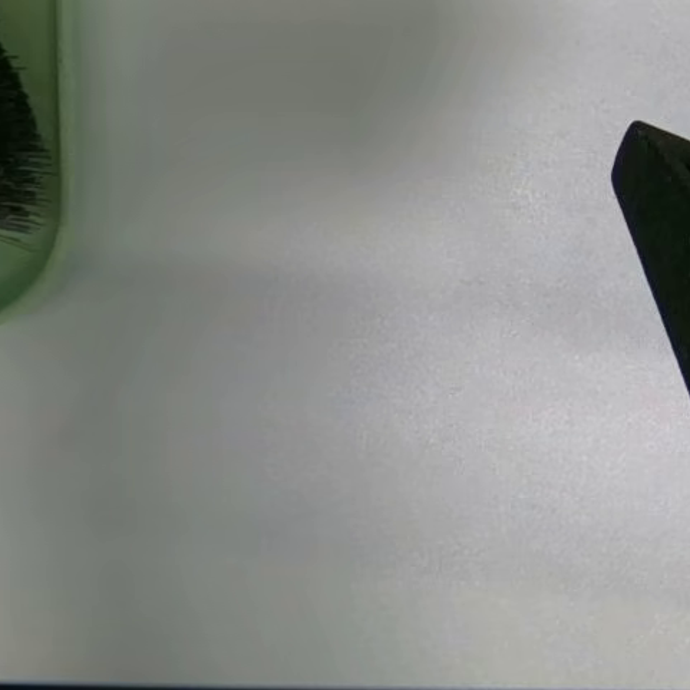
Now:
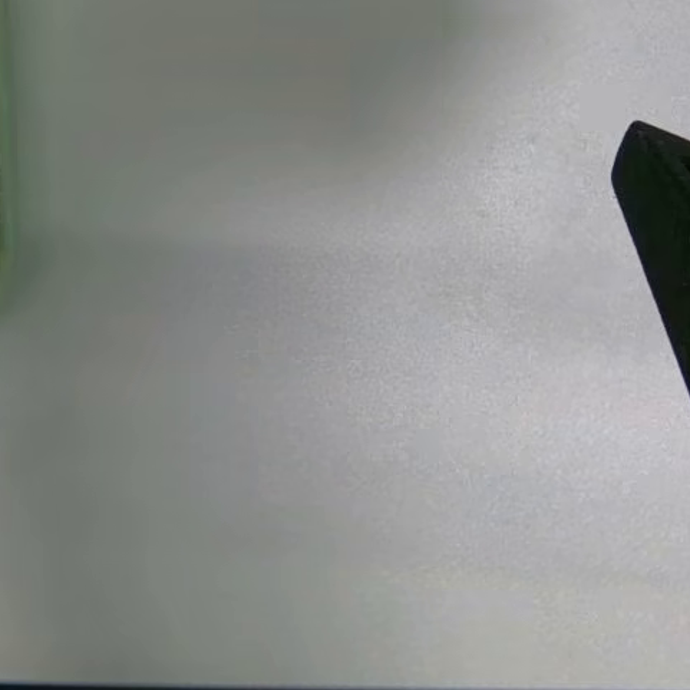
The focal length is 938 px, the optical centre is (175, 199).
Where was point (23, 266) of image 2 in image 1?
[81, 244]
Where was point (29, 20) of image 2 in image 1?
[96, 15]
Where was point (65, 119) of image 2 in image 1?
[126, 108]
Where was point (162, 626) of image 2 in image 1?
[199, 597]
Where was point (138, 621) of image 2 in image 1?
[175, 592]
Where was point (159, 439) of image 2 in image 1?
[203, 414]
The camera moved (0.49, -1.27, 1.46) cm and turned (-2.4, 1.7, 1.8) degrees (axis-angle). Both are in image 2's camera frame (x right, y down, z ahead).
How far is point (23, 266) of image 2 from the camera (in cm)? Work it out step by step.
In image 1: (81, 244)
Lens distortion: small
Corrected for the turn = (81, 244) rotated by (2.4, -1.7, -1.8) degrees = (54, 208)
Disparity in y = 208 − 266 = -58 px
Pixels from centre = 208 − 199 = 9 px
Depth = (focal length × move down − pixels from centre × move ahead) / disparity = (938 × (-1.27) − 9 × 1.46) / (-58) = (-1191.26 − 13.14) / (-58) = -1204.4 / (-58) = 20.8 cm
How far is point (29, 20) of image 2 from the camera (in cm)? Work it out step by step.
In image 1: (96, 15)
Lens distortion: small
Corrected for the turn = (96, 15) rotated by (2.4, -1.7, -1.8) degrees = (61, -24)
Disparity in y = -24 − 20 = -44 px
Pixels from centre = -24 − 199 = -223 px
Depth = (focal length × move down − pixels from centre × move ahead) / disparity = (938 × (-1.27) − (-223) × 1.46) / (-44) = (-1191.26 − (-325.58)) / (-44) = -865.68 / (-44) = 19.7 cm
